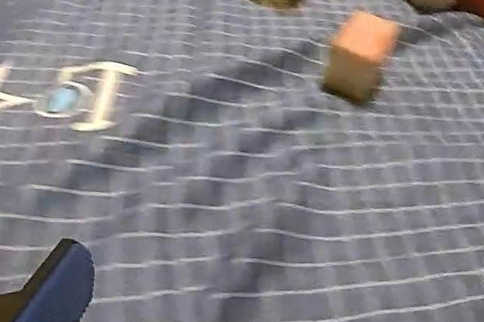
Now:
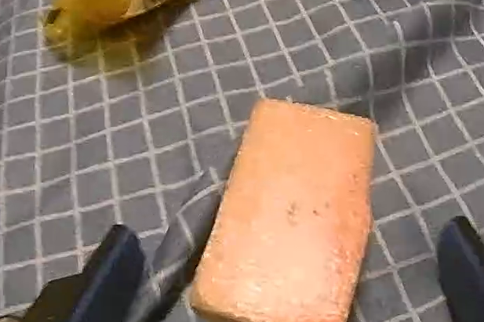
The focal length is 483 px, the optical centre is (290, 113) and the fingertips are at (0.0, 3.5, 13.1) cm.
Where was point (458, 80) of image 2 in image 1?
[435, 50]
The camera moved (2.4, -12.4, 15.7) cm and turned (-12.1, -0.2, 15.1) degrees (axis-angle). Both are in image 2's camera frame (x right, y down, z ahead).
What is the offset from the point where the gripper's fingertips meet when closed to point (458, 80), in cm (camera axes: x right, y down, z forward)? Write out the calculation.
Same point in image 1: (435, 50)
Lens distortion: small
Corrected for the turn = (435, 50) rotated by (12.1, 0.2, -15.1) degrees = (409, -96)
Disparity in y = -96 - 80 = -176 px
Pixels from centre = -96 - 113 = -209 px
Depth = (focal length * move down - pixels from centre * move ahead) / disparity = (483 * (-12.4) - (-209) * 15.7) / (-176) = (-5989.2 - (-3281.3)) / (-176) = -2707.9 / (-176) = 15.4 cm
Right of the camera: about 5.6 cm
Down from the camera: about -1.1 cm
From the fingertips = (right, down, depth) - fingertips = (5.6, -1.1, 15.4) - (0.0, 3.5, 13.1) = (5.6, -4.6, 2.3) cm
If I closed now, would that point be between the fingertips? no
